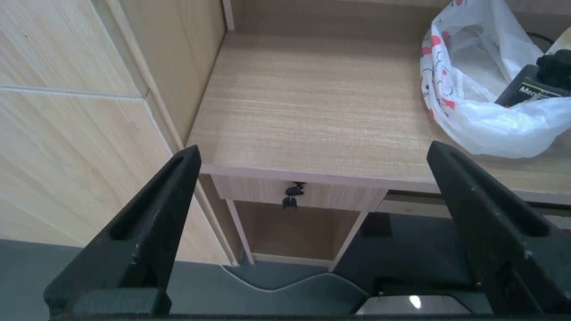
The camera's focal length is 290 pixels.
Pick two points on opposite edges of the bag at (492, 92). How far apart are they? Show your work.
Physical size ≈ 27.4 cm
Endpoints: (437, 17), (539, 154)
Size in pixels = √((539 - 437)² + (154 - 17)²) = 171 px
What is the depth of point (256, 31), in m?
0.589
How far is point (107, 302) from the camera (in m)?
0.063
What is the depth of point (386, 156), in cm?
43.1
